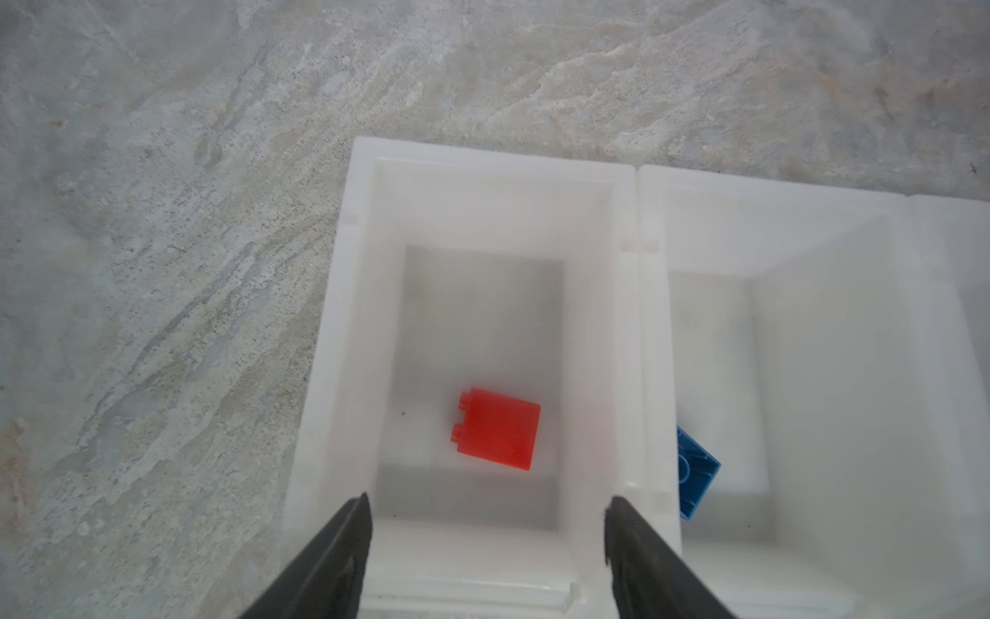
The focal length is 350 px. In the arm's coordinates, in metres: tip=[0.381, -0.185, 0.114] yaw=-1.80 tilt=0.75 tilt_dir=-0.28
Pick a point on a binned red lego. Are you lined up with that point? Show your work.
Binned red lego: pixel (496, 433)
Where the gripper would land if it went straight down: (476, 470)
Offset right in the picture ~ 0.010 m
Offset up in the picture ~ 0.019 m
Picture right, in the arm's axes = (cos(yaw), sin(yaw)) = (cos(-1.80), sin(-1.80)) = (-0.227, -0.974)
Picture up, in the arm's axes = (-sin(yaw), cos(yaw)) = (0.974, -0.227)
Move = offset right * picture right + offset up * picture up = 0.010 * (-0.227, -0.974) + 0.019 * (0.974, -0.227) = (0.016, -0.014) m
Goal = tip + move = (0.381, -0.185) + (0.016, -0.014) = (0.397, -0.199) m
Length of the move = sqrt(0.016**2 + (-0.014)**2) = 0.021 m
Lined up (within 0.02 m)? 0.021 >= 0.02, so no
